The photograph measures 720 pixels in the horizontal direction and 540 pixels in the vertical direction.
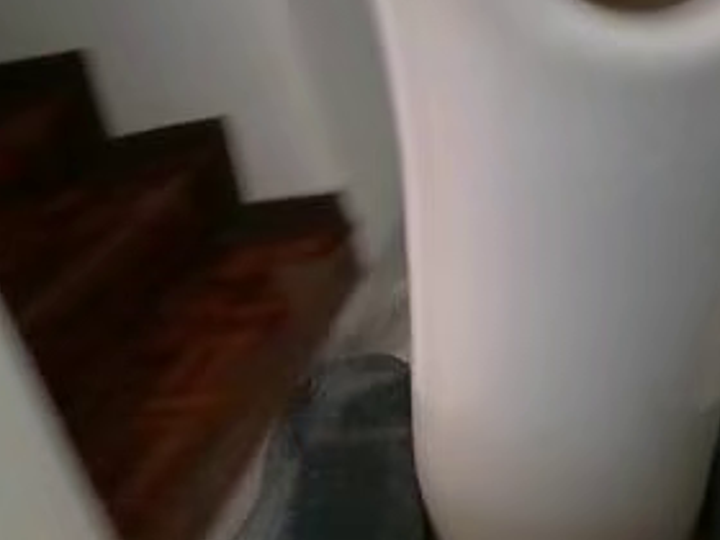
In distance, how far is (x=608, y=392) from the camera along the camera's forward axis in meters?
0.059

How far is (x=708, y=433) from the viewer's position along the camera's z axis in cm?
6.4

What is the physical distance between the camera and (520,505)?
0.208 ft

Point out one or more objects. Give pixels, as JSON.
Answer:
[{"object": "cream plastic broom handle", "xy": [595, 232]}]

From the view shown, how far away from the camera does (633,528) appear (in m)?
0.064
